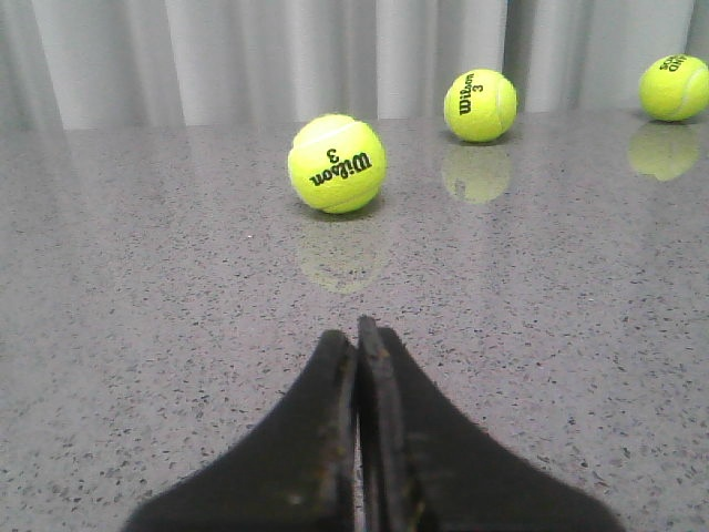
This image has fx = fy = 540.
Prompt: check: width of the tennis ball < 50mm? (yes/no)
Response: no

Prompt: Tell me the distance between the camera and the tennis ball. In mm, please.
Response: about 356mm

